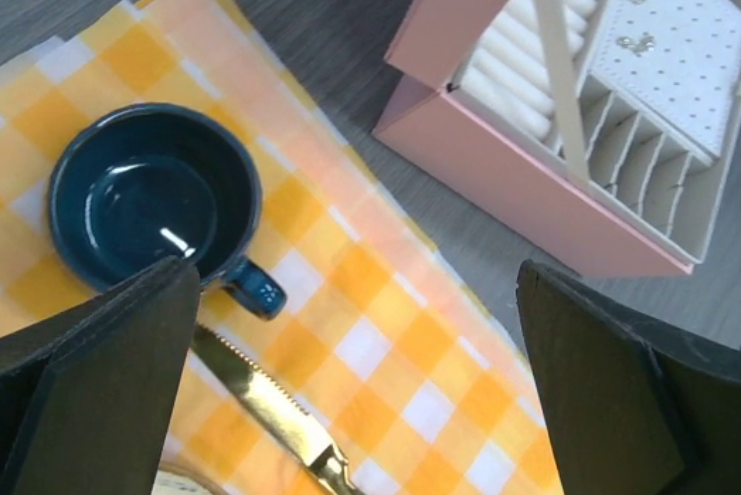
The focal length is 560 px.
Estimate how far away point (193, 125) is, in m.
0.224
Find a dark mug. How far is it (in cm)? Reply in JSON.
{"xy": [155, 182], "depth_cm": 26.1}
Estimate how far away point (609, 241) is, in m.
0.296
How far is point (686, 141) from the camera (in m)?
0.305
